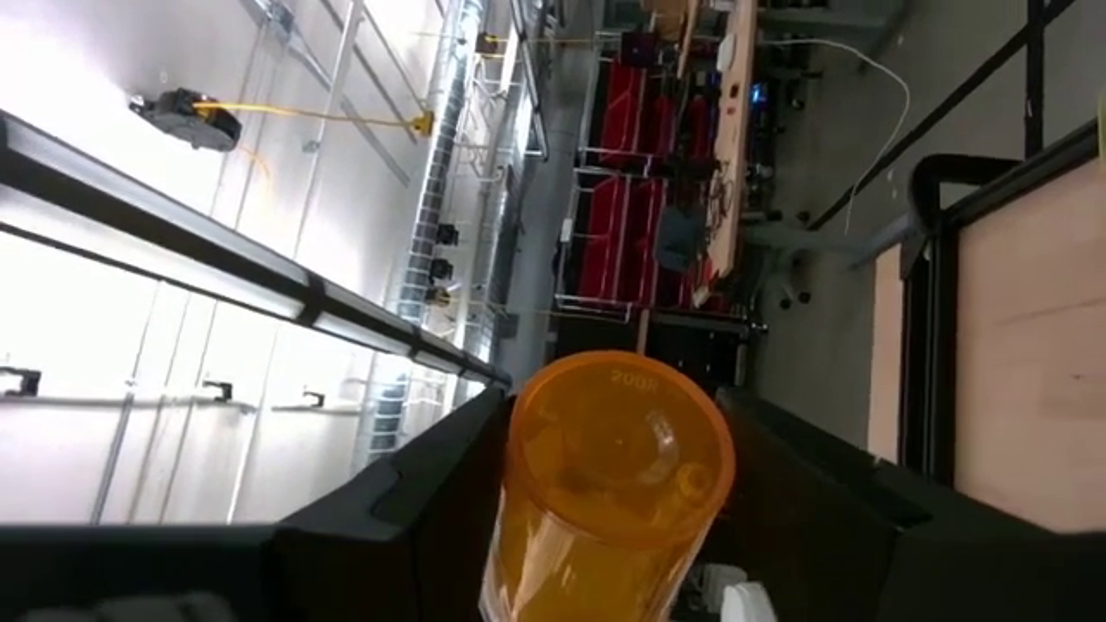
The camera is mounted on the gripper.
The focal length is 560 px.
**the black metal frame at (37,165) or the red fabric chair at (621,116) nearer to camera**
The black metal frame.

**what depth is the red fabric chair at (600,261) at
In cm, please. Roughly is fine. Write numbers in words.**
Four hundred ninety-one centimetres.

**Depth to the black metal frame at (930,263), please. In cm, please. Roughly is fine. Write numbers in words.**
Sixty-two centimetres.

